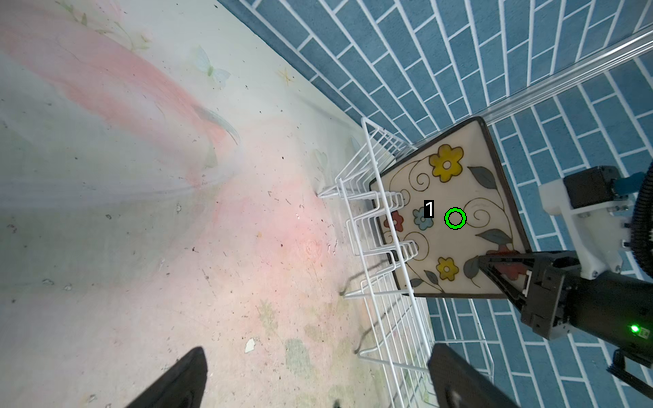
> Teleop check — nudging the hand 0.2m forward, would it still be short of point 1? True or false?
true
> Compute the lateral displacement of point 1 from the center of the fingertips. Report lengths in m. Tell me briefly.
For point 1: 0.211m to the right.
